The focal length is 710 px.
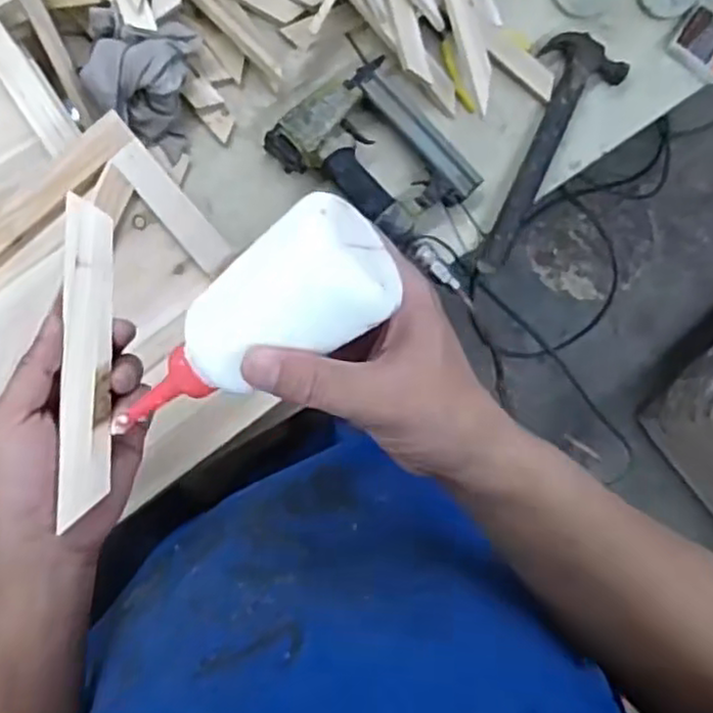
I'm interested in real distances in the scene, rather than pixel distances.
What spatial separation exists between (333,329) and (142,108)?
474mm

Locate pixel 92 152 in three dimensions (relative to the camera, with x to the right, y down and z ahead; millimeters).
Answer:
(-204, -157, 523)

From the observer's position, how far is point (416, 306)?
33.0 cm

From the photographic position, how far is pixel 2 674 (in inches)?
14.20

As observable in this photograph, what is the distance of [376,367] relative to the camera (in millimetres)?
317

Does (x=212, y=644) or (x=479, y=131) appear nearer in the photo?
(x=212, y=644)

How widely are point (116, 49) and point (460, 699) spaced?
0.615 metres

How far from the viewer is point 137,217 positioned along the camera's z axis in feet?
1.769

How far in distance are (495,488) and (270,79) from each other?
1.778 ft

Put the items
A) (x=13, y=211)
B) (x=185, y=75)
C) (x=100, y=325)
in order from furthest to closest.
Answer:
(x=185, y=75), (x=13, y=211), (x=100, y=325)

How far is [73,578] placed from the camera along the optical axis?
0.383 meters

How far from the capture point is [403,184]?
0.749 m

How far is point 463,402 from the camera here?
33.3 cm

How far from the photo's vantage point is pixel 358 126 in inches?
29.52

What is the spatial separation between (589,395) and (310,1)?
977 millimetres

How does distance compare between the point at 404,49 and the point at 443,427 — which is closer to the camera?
the point at 443,427

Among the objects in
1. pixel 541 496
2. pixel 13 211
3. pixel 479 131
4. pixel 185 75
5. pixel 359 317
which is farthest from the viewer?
pixel 479 131

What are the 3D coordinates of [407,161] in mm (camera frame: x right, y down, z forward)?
(50, -209, 750)

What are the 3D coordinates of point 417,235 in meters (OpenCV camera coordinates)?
(0.061, -0.129, 0.750)

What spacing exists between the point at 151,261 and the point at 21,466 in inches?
8.88

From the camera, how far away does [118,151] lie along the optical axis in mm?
529

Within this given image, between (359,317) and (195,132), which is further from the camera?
(195,132)

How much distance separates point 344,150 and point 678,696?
1.781 feet
